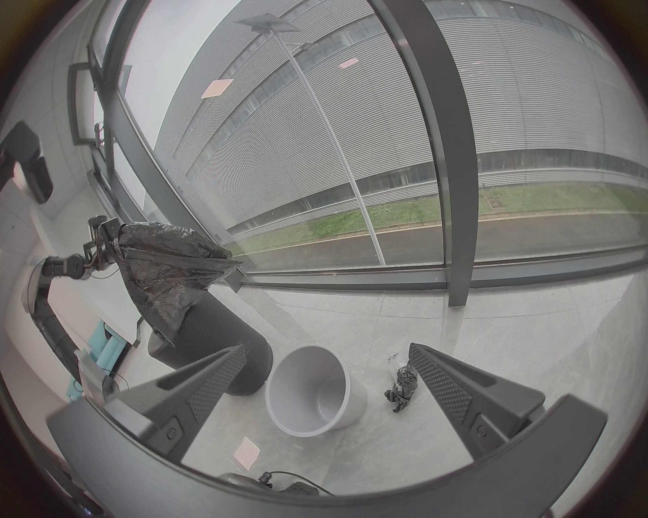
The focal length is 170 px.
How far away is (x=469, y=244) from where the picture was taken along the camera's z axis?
36.1 cm

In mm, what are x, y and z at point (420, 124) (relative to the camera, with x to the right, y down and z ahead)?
(254, -356, 354)

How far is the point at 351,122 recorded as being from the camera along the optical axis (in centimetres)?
42.1

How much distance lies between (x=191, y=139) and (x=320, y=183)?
71.8cm

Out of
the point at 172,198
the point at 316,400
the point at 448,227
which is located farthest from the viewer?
the point at 172,198

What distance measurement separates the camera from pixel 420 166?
434 millimetres

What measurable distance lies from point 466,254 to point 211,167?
42.76 inches

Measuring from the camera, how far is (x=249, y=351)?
2.009 feet

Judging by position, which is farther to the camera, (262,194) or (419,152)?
(262,194)

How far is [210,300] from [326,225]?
0.542m

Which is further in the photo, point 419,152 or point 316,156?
point 316,156

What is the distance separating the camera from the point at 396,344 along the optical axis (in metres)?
0.550

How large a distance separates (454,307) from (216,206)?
4.150 ft

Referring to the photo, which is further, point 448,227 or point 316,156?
point 316,156

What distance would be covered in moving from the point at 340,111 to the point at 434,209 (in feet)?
1.375

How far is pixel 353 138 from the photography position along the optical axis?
453 millimetres

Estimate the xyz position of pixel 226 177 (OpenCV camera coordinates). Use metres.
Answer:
(-0.470, -0.399, 0.735)

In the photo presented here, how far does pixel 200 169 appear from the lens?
0.754m

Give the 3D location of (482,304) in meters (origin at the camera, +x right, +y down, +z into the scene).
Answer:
(0.559, 0.157, 0.475)

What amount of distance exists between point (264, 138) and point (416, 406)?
3.286 feet

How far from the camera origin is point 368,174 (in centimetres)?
51.7

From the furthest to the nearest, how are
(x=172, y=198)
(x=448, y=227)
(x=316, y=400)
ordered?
1. (x=172, y=198)
2. (x=316, y=400)
3. (x=448, y=227)

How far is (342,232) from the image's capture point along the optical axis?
724 millimetres
